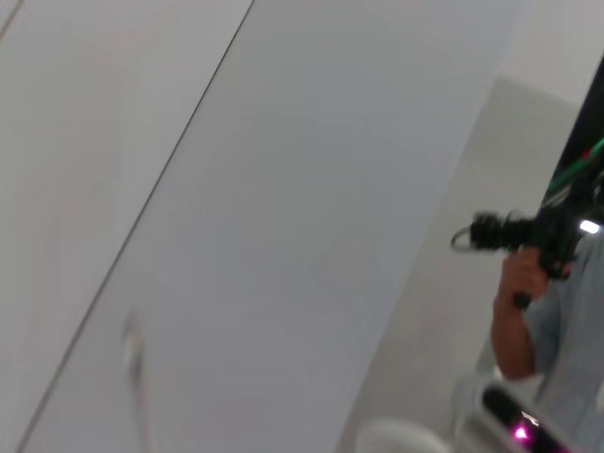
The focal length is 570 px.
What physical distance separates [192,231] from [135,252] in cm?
8.2

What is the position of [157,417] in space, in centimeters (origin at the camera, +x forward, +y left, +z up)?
(76.0, 18.2, -24.8)

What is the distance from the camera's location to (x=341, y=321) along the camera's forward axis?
0.78 metres

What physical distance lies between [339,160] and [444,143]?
0.15m

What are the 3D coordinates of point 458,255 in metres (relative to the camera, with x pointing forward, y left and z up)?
(1.634, -0.460, -0.074)

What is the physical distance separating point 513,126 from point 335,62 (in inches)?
41.36

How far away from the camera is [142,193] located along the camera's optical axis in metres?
0.78

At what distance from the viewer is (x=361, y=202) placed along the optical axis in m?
0.80

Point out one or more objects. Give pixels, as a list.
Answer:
- person (532, 302)

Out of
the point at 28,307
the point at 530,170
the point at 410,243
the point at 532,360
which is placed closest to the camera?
the point at 28,307

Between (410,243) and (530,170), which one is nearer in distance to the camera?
(410,243)

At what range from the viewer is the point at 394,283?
31.07 inches

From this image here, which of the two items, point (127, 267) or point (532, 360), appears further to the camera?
point (532, 360)

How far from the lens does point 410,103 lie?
814mm

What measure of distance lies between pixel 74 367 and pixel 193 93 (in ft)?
1.30

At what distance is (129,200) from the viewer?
750 millimetres

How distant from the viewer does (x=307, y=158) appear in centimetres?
80.2

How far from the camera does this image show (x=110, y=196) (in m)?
0.70
